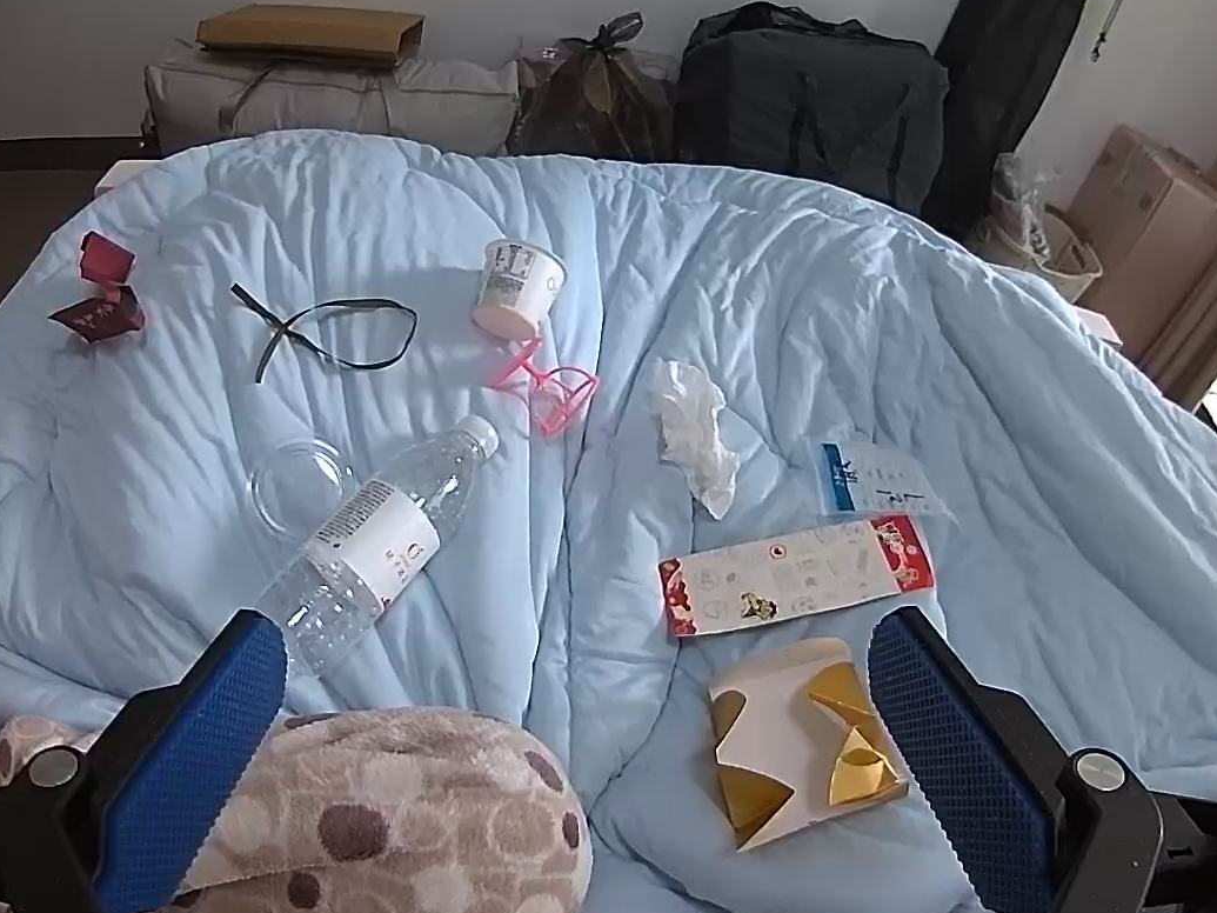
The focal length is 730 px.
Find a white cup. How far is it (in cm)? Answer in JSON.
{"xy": [521, 277], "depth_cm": 52.8}
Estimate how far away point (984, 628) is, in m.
0.480
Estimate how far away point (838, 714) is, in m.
0.366
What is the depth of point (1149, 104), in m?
1.251
